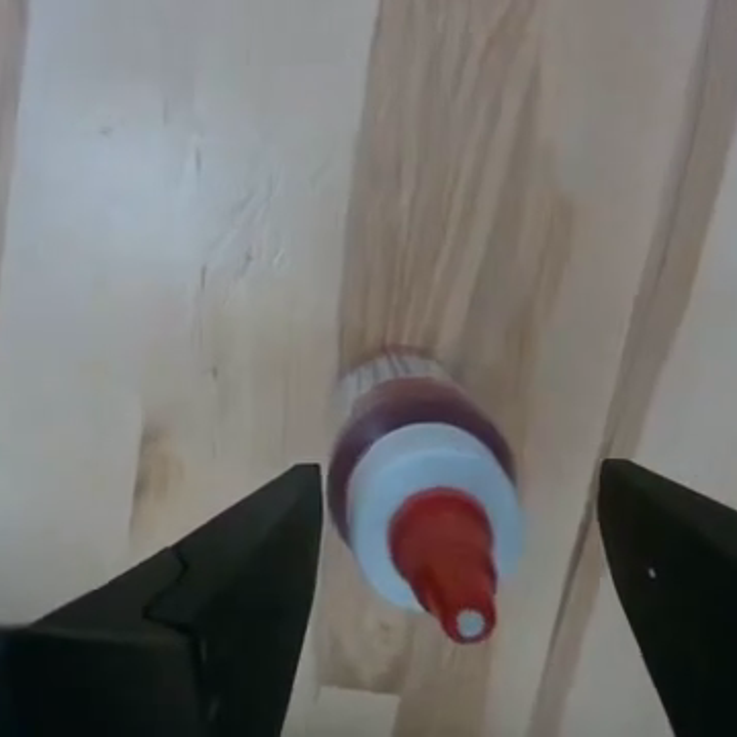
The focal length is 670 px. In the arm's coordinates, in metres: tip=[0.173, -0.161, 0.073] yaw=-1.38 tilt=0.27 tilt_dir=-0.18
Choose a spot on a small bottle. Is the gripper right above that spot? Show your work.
Small bottle: pixel (420, 482)
Spot straight below the gripper: (468, 490)
Offset right in the picture: about -0.010 m
Offset up in the picture: about 0.003 m
Picture right, in the arm's axes = (cos(yaw), sin(yaw)) = (cos(-1.38), sin(-1.38)) = (0.190, -0.982)
Picture up, in the arm's axes = (-sin(yaw), cos(yaw)) = (0.982, 0.190)
Move = offset right * picture right + offset up * picture up = -0.010 * (0.190, -0.982) + 0.003 * (0.982, 0.190) = (0.001, 0.010) m
Goal = tip + move = (0.173, -0.161) + (0.001, 0.010) = (0.174, -0.151) m
Length of the move = sqrt(0.001^2 + 0.010^2) = 0.010 m
Lined up (within 0.02 m)? 0.010 < 0.02, so yes
